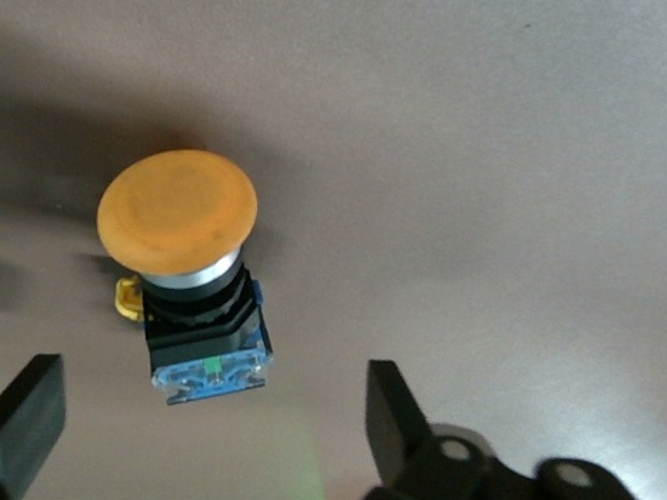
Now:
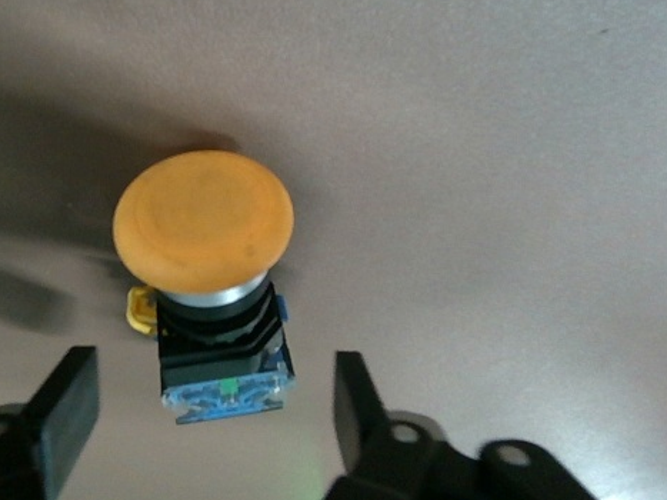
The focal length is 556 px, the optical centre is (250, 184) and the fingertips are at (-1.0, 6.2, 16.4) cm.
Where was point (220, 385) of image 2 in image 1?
[204, 364]
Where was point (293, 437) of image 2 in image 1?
[283, 416]
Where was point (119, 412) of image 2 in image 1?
[112, 397]
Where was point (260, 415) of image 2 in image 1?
[245, 392]
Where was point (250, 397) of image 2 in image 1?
[234, 375]
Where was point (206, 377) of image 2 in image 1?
[190, 357]
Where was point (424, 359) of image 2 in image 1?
[400, 338]
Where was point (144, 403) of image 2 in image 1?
[137, 386]
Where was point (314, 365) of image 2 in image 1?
[292, 343]
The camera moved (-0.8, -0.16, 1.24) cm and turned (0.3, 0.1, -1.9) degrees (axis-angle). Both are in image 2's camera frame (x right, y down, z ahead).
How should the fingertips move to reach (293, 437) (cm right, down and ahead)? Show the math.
In image 1: (283, 416)
Lens distortion: small
Corrected for the turn = (283, 416) rotated by (-0.3, -0.1, 1.9) degrees = (274, 420)
Disparity in x = 274 - 293 = -19 px
Pixels from centre = 274 - 250 = 24 px
Depth = (focal length * move right - pixels from centre * move ahead) / disparity = (556 * (-0.8) - 24 * 1.24) / (-19) = (-444.8 - 29.76) / (-19) = -474.56 / (-19) = 25.0 cm
Right of the camera = (x - centre x) * depth / focal length = (293 - 250) * 25.0 / 556 = 1.9 cm
Down from the camera = (y - centre y) * depth / focal length = (437 - 184) * 25.0 / 556 = 11.4 cm
From the fingertips = (right, down, depth) - fingertips = (1.9, 11.4, 25.0) - (-1.0, 6.2, 16.4) = (2.9, 5.2, 8.6) cm
Would closing now pinch that exact spot? no
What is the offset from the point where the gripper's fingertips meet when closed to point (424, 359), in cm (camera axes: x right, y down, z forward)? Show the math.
In image 1: (400, 338)
Lens distortion: small
Corrected for the turn = (400, 338) rotated by (-0.3, -0.1, 1.9) degrees = (394, 346)
Disparity in x = 394 - 424 = -30 px
Pixels from centre = 394 - 250 = 144 px
Depth = (focal length * move right - pixels from centre * move ahead) / disparity = (556 * (-0.8) - 144 * 1.24) / (-30) = (-444.8 - 178.56) / (-30) = -623.36 / (-30) = 20.8 cm
Right of the camera = (x - centre x) * depth / focal length = (424 - 250) * 20.8 / 556 = 6.5 cm
Down from the camera = (y - centre y) * depth / focal length = (359 - 184) * 20.8 / 556 = 6.5 cm
From the fingertips = (right, down, depth) - fingertips = (6.5, 6.5, 20.8) - (-1.0, 6.2, 16.4) = (7.5, 0.3, 4.4) cm
Would closing now pinch that exact spot? no
